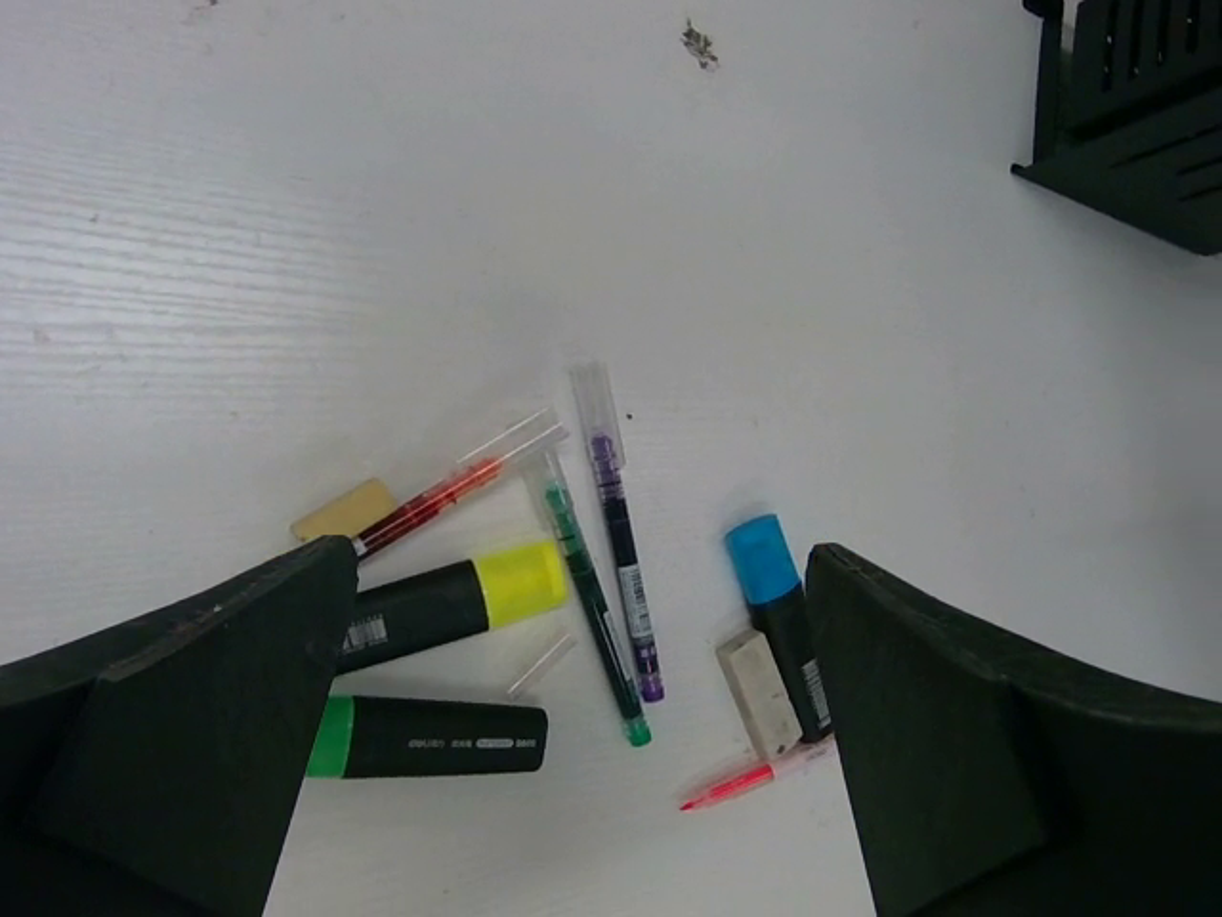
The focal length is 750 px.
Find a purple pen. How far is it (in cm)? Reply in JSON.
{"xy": [625, 553], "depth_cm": 29.9}
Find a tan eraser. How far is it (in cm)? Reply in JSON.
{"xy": [346, 509], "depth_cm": 24.5}
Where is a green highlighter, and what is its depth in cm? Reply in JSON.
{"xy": [424, 736], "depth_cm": 25.9}
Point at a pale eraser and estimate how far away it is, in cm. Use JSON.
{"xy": [758, 692], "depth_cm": 32.1}
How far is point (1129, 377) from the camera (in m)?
0.45
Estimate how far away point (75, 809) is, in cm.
7.3
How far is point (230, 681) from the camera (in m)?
0.10
